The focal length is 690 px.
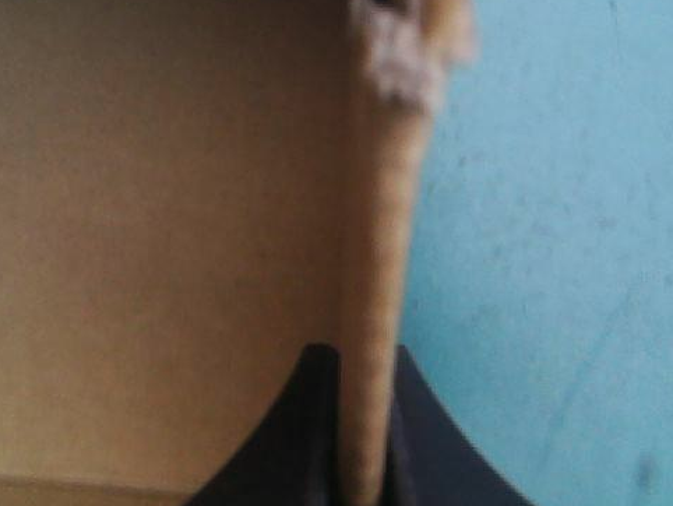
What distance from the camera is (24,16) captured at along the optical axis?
155mm

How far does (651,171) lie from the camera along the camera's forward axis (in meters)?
0.207

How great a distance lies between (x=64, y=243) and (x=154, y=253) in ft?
0.070

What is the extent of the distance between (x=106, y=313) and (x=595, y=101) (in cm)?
15.2

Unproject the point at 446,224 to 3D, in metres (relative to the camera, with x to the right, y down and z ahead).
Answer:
(0.034, -0.009, 0.211)

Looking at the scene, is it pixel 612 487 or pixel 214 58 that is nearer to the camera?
pixel 214 58

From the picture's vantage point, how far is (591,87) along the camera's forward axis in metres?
0.207

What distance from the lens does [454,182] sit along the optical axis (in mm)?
210

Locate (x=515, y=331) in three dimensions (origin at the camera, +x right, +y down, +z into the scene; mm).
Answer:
(55, 24, 211)

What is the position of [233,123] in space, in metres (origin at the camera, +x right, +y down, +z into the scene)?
(-0.024, -0.030, 0.158)

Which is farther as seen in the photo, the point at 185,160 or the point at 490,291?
the point at 490,291

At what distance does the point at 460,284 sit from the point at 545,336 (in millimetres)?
30

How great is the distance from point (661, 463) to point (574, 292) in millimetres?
56

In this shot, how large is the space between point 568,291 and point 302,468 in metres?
0.148

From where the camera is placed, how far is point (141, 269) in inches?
6.54

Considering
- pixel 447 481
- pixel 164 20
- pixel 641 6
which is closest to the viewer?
pixel 447 481

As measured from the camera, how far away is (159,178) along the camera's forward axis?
0.161 meters

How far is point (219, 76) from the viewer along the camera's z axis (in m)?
0.156

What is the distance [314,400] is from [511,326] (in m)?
0.126

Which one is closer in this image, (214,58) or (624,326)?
(214,58)

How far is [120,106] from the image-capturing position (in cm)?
15.8

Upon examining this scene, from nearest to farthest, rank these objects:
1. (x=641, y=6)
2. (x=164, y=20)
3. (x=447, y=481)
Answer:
(x=447, y=481), (x=164, y=20), (x=641, y=6)

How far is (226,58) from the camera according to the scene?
15.6 cm
